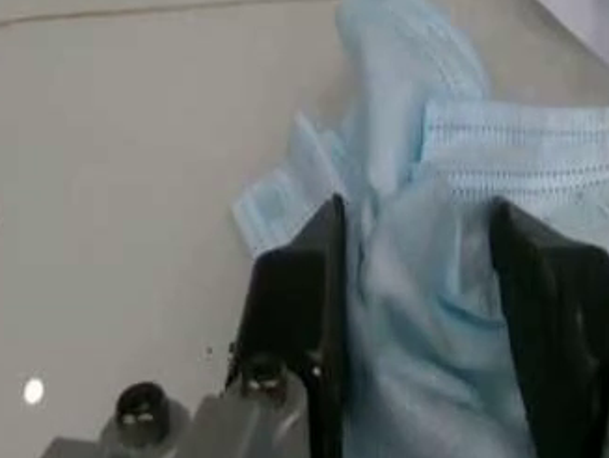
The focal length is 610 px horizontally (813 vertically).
Prompt: How much distance separates the camera from the spot at pixel (431,88) (metres)? Roughly is fine.
Response: 0.15m.

Prompt: What's the length of the vector from the spot at pixel (140,263) to the spot at pixel (365,43) (metres)? Roughly is fine.
Response: 0.07m.

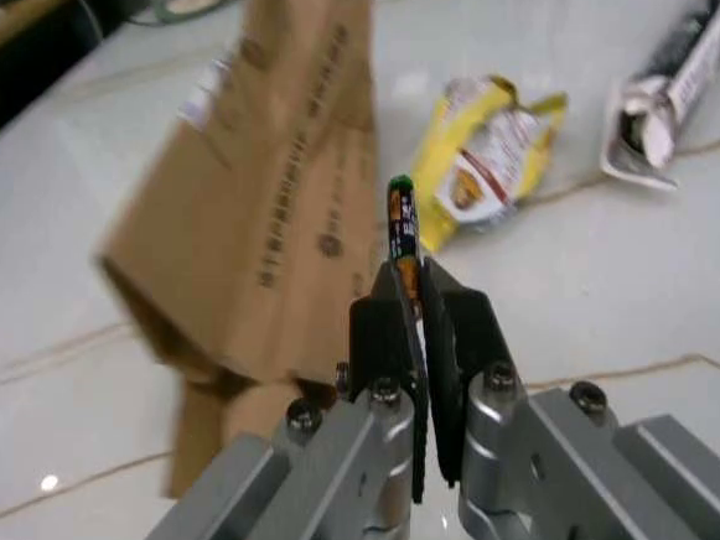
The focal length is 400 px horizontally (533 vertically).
Prompt: How much distance separates the camera from the spot at pixel (361,502) (metres)? Roughly is fine.
Response: 0.07m.

Prompt: What's the length of the vector from the spot at pixel (134,431) to the spot at pixel (107,309) (metres)? Roughly is fine.
Response: 0.09m.

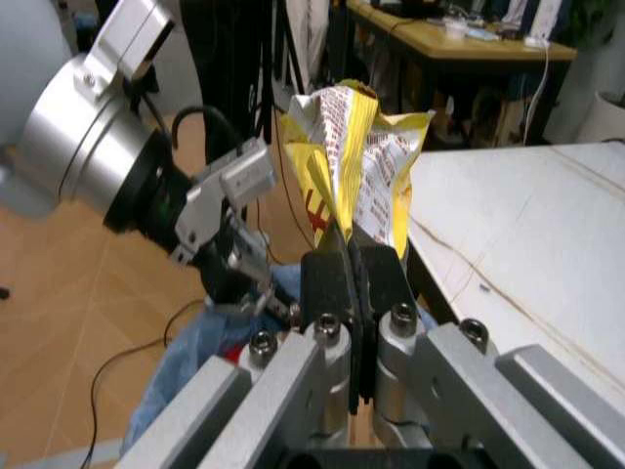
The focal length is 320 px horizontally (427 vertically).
Prompt: How much distance separates the camera from the yellow snack wrapper at pixel (356,161) (metres)? Roughly is fine.
Response: 0.15m.

Prompt: What's the length of the vector from the yellow snack wrapper at pixel (356,161) to the spot at pixel (133,393) (metres)? Roughly is fine.
Response: 1.17m.

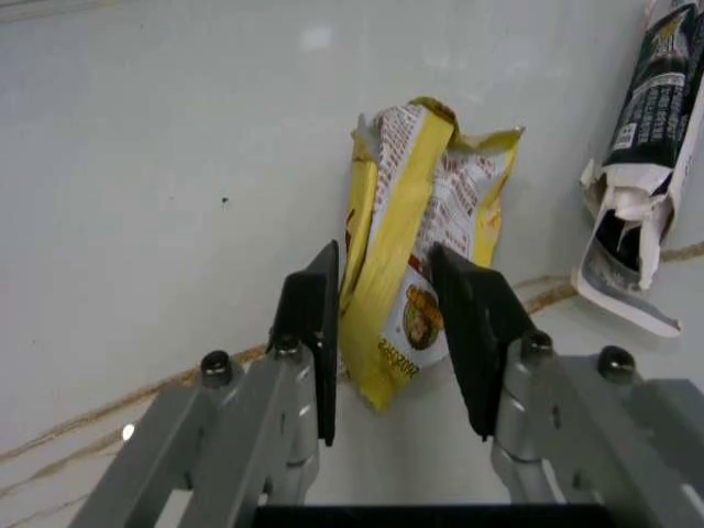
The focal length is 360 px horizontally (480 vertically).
Prompt: How much distance separates the camera from the black-and-white wrapper at pixel (637,154) (metres)? Roughly is fine.
Response: 0.13m.

Prompt: What's the length of the vector from the spot at pixel (356,94) to the yellow wrapper at pixel (414,252) (metres)? Roughly is fine.
Response: 0.11m.

